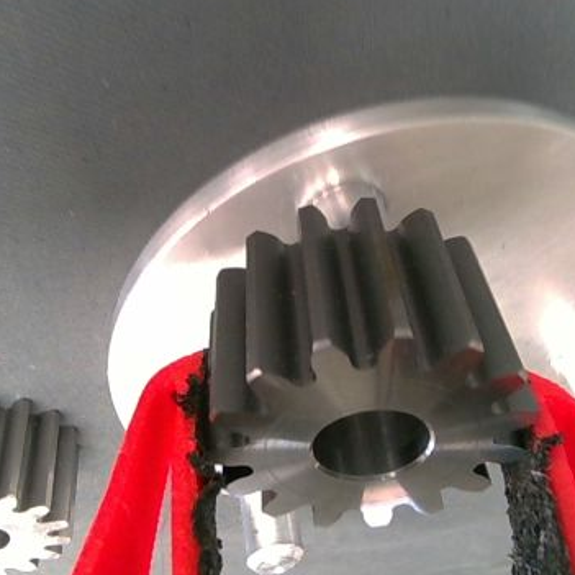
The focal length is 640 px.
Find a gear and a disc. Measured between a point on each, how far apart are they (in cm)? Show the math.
Gear: at (367, 375), depth: about 7.3 cm
Disc: at (564, 220), depth: about 13.8 cm
Offset in the image plane: about 5.4 cm
Depth offset = 13.8 - 7.3 = 6.5 cm
Total distance = sqrt(offset in the image plane^2 + depth offset^2) = sqrt(5.4^2 + 6.5^2) = 8.5 cm
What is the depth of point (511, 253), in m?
0.142
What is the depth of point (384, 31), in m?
0.107
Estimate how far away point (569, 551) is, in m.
0.071
